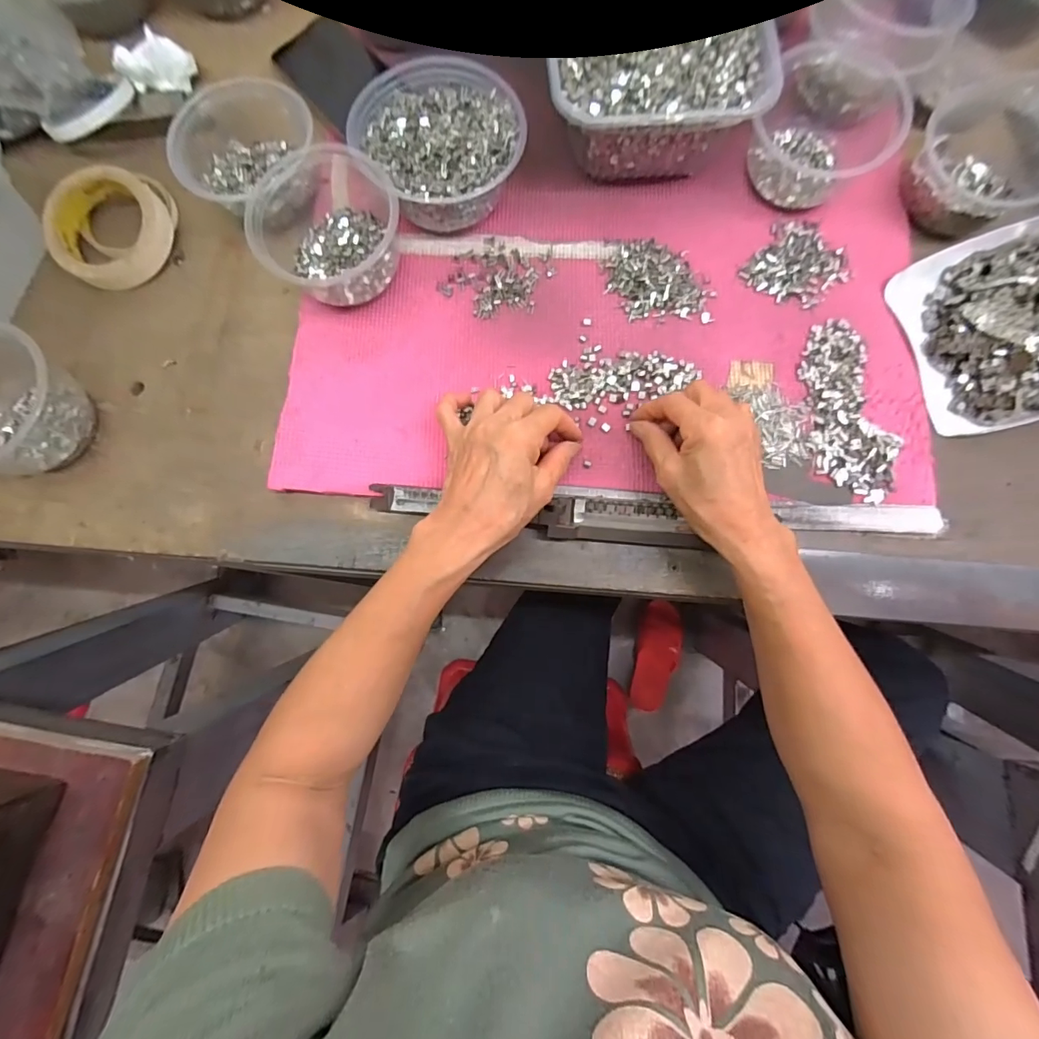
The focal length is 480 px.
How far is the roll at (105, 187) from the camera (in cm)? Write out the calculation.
Opposite edges: (42, 225), (177, 225)
Real size ≈ 12.0 cm
Size in pixels = 177 - 42 = 135 px
Distance = focal length × real size / size in pixels = 480 × 12.0 / 135 = 42.7 cm
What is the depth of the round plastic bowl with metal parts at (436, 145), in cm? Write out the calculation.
Opposite edges: (380, 74), (489, 214)
Real size ≈ 15.0 cm
Size in pixels = √((489 - 380)² + (214 - 74)²) = 177 px
Distance = focal length × real size / size in pixels = 480 × 15.0 / 177 = 40.7 cm
